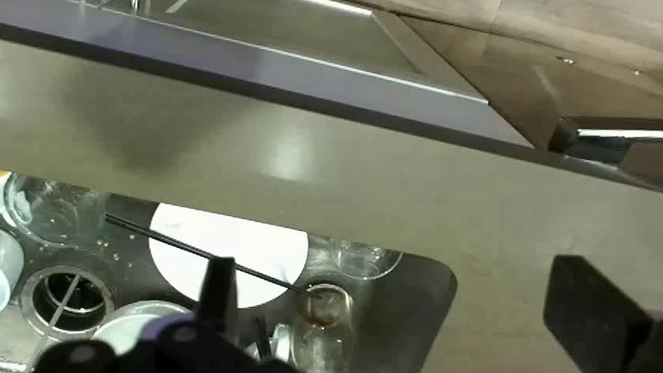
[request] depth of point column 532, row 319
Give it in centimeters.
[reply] 36.7 centimeters
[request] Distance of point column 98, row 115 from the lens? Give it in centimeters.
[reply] 27.6 centimeters
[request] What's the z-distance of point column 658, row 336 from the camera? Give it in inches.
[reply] 4.7 inches
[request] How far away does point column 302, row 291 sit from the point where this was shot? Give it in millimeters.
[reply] 639 millimeters
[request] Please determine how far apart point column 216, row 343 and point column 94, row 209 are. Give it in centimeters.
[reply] 56.7 centimeters
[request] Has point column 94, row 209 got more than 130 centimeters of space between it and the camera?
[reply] nope
